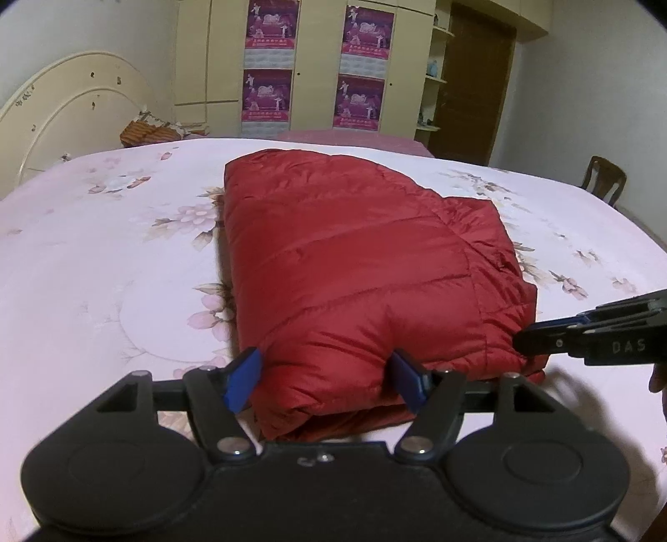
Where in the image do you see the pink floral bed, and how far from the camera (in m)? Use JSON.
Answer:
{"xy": [104, 259], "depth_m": 0.272}

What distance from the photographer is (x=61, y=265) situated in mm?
258

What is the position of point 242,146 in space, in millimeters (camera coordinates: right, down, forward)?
(-177, -286, 590)

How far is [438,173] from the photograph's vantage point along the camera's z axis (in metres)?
0.591

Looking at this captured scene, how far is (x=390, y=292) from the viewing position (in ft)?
0.449

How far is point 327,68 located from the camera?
1984 mm

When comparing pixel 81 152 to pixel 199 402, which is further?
pixel 81 152

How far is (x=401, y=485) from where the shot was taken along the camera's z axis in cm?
4.8

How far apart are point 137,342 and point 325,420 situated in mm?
166

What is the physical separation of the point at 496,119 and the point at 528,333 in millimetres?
3515

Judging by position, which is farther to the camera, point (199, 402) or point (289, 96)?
point (289, 96)

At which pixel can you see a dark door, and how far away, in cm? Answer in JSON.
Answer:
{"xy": [475, 79], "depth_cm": 236.7}

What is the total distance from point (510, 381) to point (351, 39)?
2.581 metres

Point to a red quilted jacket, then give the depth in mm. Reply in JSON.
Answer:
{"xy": [354, 267], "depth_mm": 146}

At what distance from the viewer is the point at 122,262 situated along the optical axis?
0.878ft

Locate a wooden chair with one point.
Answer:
[605, 179]

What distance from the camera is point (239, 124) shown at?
2218 mm

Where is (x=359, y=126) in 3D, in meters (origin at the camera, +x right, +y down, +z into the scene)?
(0.266, -1.290, 2.318)

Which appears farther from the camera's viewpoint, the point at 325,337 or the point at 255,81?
the point at 255,81

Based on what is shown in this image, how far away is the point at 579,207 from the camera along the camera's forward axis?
63.0 cm

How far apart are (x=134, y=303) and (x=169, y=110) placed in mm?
2378
